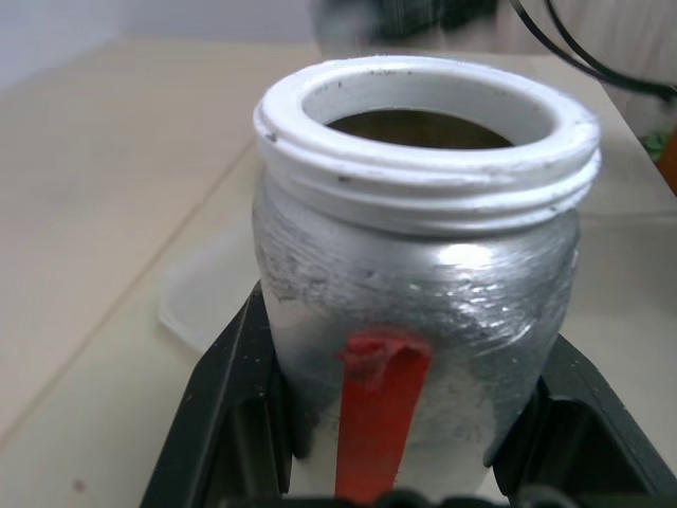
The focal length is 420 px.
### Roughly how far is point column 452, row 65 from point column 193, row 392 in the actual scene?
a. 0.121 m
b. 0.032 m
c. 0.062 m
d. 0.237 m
c

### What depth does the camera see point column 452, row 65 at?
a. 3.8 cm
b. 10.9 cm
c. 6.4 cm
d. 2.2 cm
c

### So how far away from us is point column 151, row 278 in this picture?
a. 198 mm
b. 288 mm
b

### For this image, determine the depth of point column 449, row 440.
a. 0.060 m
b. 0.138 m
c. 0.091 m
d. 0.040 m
a

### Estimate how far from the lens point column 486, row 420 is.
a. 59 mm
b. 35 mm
a

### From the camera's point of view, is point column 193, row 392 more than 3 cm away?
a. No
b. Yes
b

